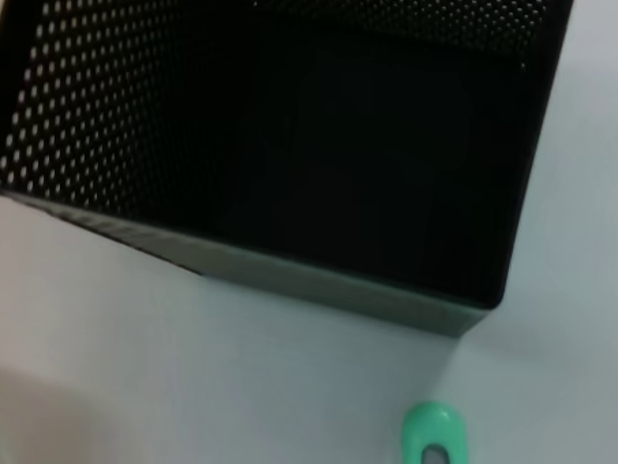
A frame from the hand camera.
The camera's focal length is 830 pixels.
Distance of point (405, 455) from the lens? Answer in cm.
~20.3 centimeters.
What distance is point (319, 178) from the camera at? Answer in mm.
~217 millimeters.
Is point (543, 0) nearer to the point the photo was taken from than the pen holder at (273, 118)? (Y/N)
Y.
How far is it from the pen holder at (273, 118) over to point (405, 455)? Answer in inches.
~3.7 inches.
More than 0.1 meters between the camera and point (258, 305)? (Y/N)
Y.
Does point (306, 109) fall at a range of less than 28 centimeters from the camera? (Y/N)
Y.
